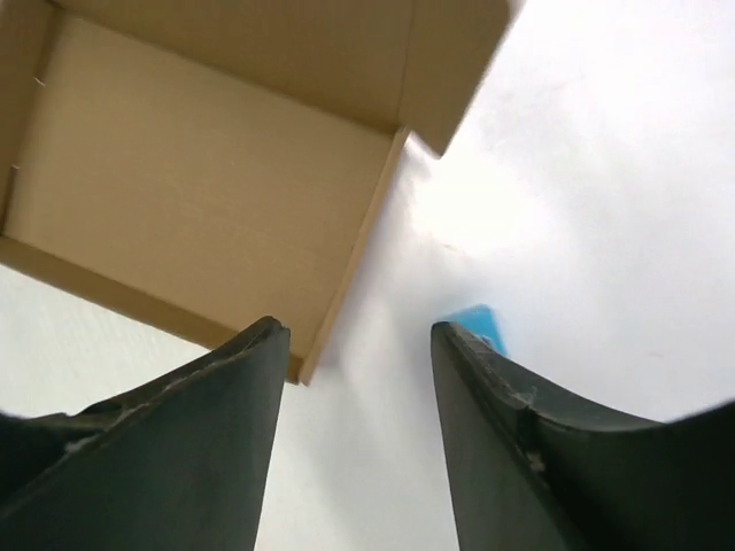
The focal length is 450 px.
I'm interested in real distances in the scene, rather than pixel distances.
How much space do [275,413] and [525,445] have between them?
8.8 cm

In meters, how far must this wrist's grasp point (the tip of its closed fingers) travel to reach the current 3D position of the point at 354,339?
0.100

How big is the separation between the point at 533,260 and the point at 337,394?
128mm

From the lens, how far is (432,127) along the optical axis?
7.42 inches

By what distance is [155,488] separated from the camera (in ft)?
0.200

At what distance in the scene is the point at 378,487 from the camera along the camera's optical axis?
250 mm

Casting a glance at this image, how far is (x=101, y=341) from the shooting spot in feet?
0.869

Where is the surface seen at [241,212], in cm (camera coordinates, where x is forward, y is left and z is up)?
(25.0, 6.8, 3.3)

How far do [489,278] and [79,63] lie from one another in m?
0.258

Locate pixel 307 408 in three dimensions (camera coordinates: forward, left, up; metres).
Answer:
(0.253, 0.032, -0.076)

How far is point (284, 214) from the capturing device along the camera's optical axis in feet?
0.810

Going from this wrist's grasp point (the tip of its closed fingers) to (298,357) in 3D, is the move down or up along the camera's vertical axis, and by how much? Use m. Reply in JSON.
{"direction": "down", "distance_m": 0.029}

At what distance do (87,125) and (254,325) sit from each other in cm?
20.2

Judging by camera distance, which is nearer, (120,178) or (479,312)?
(479,312)

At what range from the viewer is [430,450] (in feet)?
0.806

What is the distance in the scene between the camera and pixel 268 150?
0.246 meters

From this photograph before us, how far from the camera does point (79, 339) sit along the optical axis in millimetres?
267

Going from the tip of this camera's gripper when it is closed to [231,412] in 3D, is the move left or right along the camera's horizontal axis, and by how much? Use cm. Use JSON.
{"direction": "left", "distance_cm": 2.5}

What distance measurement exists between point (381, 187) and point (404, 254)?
3.7 cm

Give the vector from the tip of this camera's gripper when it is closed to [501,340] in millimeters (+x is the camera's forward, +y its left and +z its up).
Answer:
(72, -70, -15)

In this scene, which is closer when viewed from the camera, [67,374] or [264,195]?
[264,195]

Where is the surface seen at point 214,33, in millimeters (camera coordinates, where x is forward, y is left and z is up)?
(197, 66, 105)

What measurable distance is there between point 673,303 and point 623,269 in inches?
1.21

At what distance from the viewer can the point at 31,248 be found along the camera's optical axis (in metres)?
0.263

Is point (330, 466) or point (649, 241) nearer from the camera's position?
point (649, 241)
